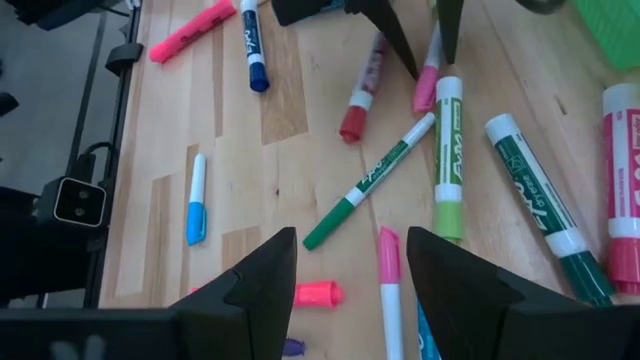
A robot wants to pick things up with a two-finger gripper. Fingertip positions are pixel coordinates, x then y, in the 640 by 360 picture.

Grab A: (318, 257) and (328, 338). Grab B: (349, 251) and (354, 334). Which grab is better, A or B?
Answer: A

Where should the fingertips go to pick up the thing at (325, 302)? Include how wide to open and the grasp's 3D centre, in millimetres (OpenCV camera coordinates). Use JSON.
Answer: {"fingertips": [[322, 330], [323, 262]], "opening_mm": 45, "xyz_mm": [1, 78, 225]}

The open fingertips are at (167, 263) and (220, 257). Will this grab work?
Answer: No

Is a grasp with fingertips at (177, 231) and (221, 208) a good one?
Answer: Yes

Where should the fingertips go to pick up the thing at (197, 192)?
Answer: [[185, 201], [215, 193]]

